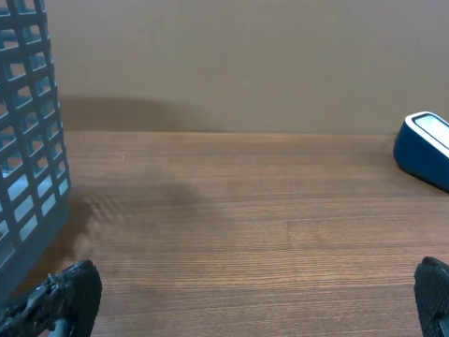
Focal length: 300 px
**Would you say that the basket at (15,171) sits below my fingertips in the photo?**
No

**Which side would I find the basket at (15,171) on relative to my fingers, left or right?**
Left

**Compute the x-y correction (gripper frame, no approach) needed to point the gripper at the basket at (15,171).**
Left by 20.3cm; down by 4.1cm

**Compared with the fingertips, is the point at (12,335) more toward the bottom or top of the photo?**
Bottom

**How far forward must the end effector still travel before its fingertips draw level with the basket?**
15.4cm

